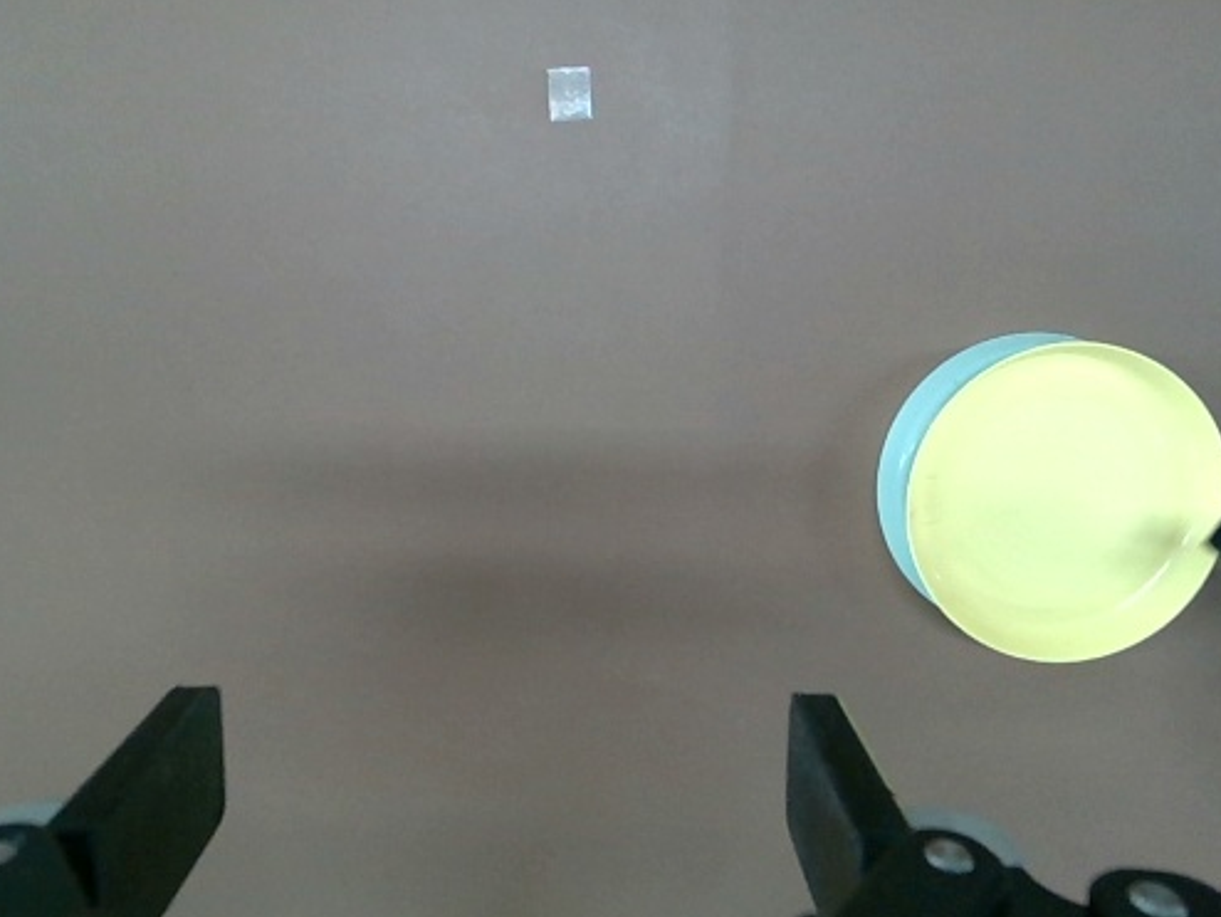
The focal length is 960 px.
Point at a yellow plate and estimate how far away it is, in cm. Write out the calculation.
Pixel: (1068, 490)
Edge pixels: (922, 575), (1216, 428)
Size in pixels = sqrt((1216 - 922)^2 + (575 - 428)^2) = 329 px
Physical size ≈ 17.9 cm
Depth = focal length * physical size / size in pixels = 960 * 17.9 / 329 = 52.2 cm
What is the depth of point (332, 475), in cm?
57.2
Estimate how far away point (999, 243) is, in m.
0.56
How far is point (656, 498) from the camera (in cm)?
57.4
